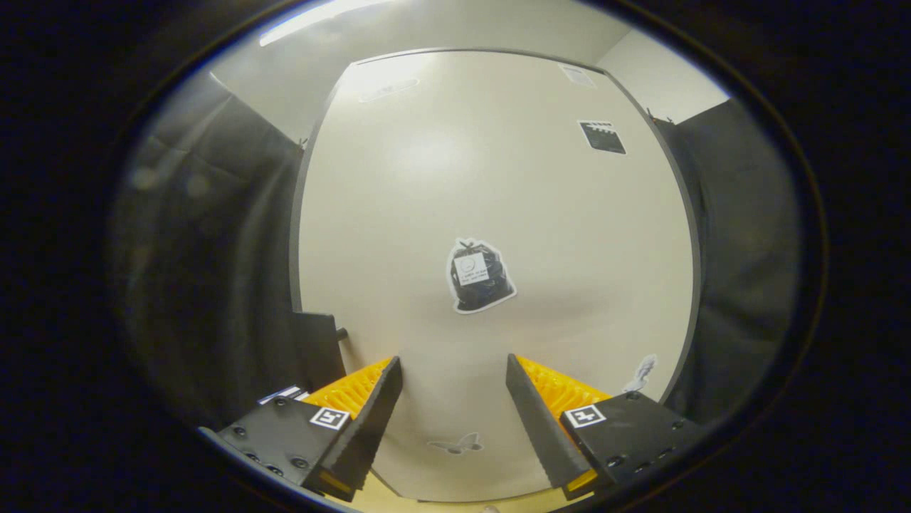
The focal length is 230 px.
I'm curious how wide the dark bag-shaped sticker at pixel column 482, row 287 is.
1. 38 mm
2. 72 mm
3. 20 mm
1

Estimate depth: the black clapperboard-looking sticker at pixel column 599, row 130.
1. 232 mm
2. 347 mm
3. 520 mm
4. 155 mm
4

How far into the scene is the dark bag-shaped sticker at pixel column 482, row 287, counting from the camera?
1. 72 mm
2. 151 mm
3. 319 mm
2

